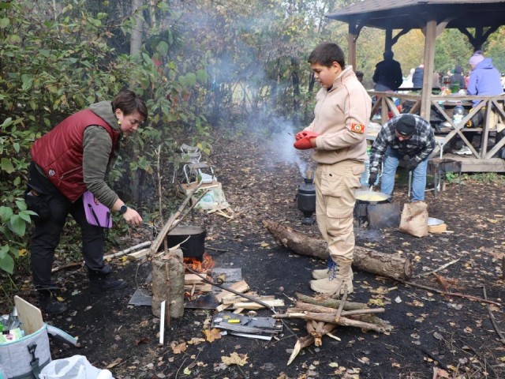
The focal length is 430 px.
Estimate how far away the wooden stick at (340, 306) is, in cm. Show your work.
Opposite edges: (347, 290), (336, 321)
Physical size ≈ 27.3 cm
Size in pixels = √((347 - 336)² + (321 - 290)²) = 33 px
Depth = focal length × physical size / size in pixels = 430 × 27.3 / 33 = 355.7 cm
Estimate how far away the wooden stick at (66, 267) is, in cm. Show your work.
Opposite edges: (51, 270), (84, 263)
Physical size ≈ 36.6 cm
Size in pixels = √((84 - 51)² + (270 - 263)²) = 34 px
Depth = focal length × physical size / size in pixels = 430 × 36.6 / 34 = 462.9 cm
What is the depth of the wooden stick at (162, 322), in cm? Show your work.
Opposite edges: (163, 301), (161, 345)
Physical size ≈ 35.5 cm
Size in pixels = √((163 - 161)² + (345 - 301)²) = 44 px
Depth = focal length × physical size / size in pixels = 430 × 35.5 / 44 = 346.9 cm
